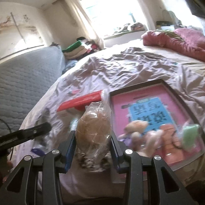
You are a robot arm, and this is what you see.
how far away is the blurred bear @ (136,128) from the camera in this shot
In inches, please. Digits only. 7.4
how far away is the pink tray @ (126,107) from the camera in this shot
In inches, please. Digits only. 12.1
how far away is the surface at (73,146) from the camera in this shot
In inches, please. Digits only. 3.5
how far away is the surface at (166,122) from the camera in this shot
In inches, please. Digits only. 8.3
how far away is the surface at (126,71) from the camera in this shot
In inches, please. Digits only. 20.8
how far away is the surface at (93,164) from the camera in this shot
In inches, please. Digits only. 6.4
